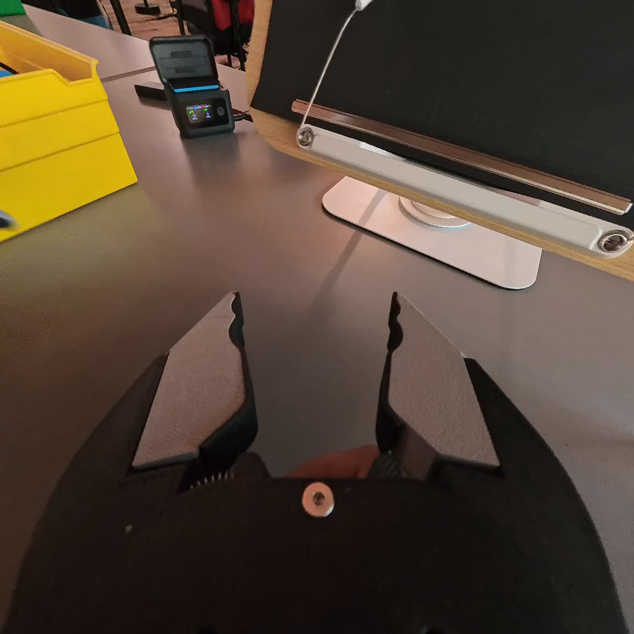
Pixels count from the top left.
Prompt: Depth estimate for the point at (353, 41), please.
A: 17.1cm B: 33.3cm
Response: A

Prompt: Which lies at the greater depth: the point at (387, 517) or the point at (229, 52)?
A: the point at (387, 517) B: the point at (229, 52)
Response: B

Prompt: Estimate the distance between the camera and the point at (268, 39).
A: 19.2cm B: 28.6cm C: 8.7cm D: 12.9cm
Response: A

